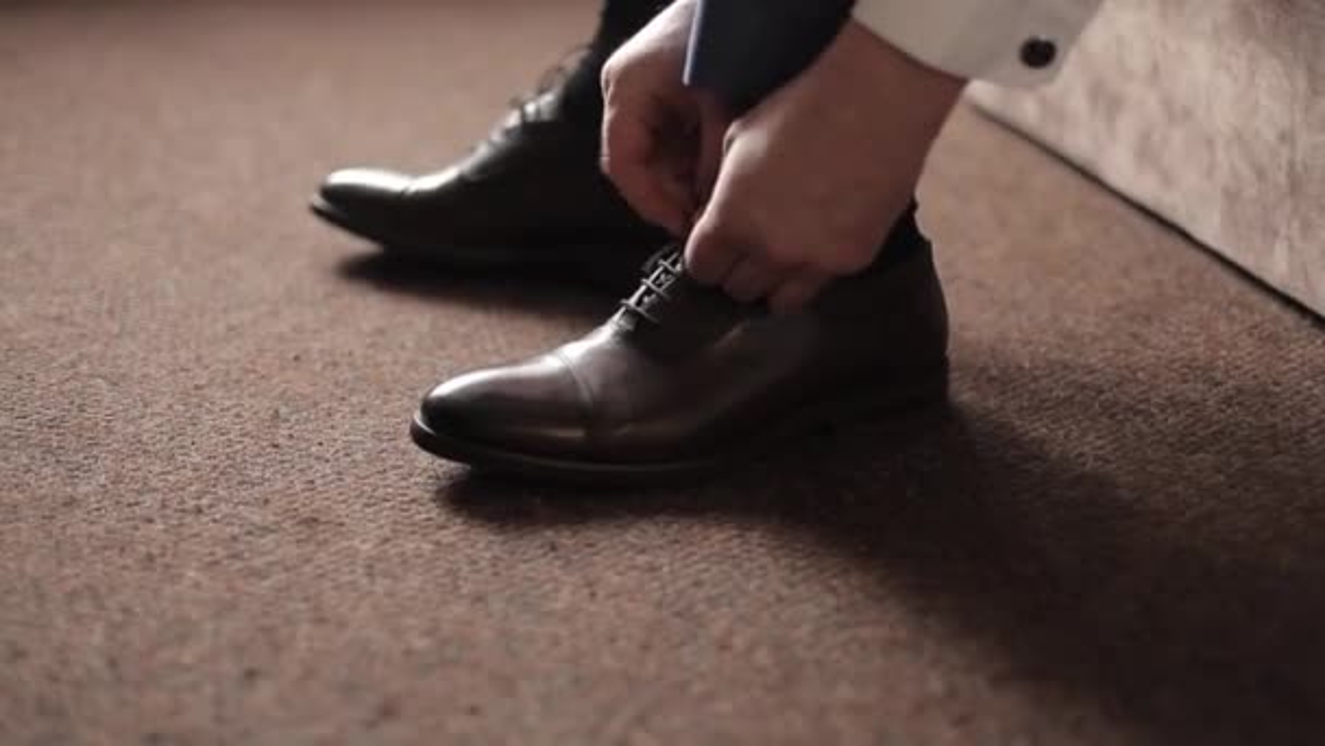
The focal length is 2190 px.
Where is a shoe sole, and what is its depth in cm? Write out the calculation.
Pixel: (681, 467)
Opposite edges: (419, 446), (946, 398)
Size in the image = sqrt((946 - 419)**2 + (446 - 398)**2) = 529 px
True size ~ 27.7 cm
Depth = focal length * true size / size in the image = 2190 * 27.7 / 529 = 114.7 cm
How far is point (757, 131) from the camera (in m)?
1.058
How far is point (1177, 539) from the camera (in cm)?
109.6
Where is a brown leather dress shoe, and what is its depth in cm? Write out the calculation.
Pixel: (702, 378)
Opposite edges: (419, 443), (946, 317)
Size in the image = sqrt((946 - 419)**2 + (443 - 317)**2) = 542 px
True size ~ 28.8 cm
Depth = focal length * true size / size in the image = 2190 * 28.8 / 542 = 116.4 cm
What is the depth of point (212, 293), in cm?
142.3
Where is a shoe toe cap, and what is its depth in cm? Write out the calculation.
Pixel: (511, 411)
Opposite edges: (419, 408), (582, 411)
Size in the image = sqrt((582 - 419)**2 + (411 - 408)**2) = 163 px
True size ~ 8.5 cm
Depth = focal length * true size / size in the image = 2190 * 8.5 / 163 = 114.2 cm
